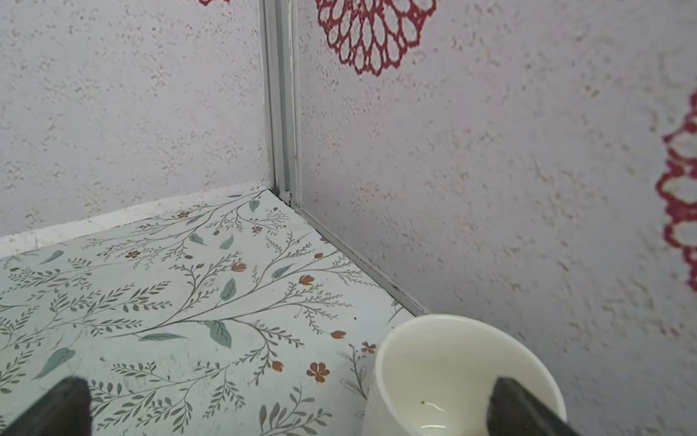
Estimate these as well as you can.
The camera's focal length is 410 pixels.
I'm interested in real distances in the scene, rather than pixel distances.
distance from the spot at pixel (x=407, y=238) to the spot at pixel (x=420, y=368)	219 mm
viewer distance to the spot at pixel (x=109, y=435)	267 mm
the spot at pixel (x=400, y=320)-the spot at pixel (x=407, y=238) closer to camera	The spot at pixel (x=400, y=320)
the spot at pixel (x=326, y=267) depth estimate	433 mm
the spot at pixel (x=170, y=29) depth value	480 mm
